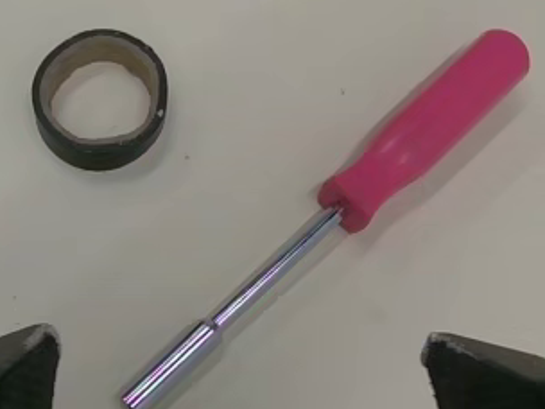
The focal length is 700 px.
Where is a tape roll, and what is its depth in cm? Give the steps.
Pixel: (97, 45)
Edge pixels: (33, 100), (167, 100)
Span in the image = 167 - 33 = 134 px
True span: about 4.0 cm
Distance from the camera = focal length * true span / span in the image = 700 * 4.0 / 134 = 20.9 cm
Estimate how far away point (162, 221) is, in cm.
21.6
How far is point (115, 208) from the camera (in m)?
0.215
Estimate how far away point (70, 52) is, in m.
0.218
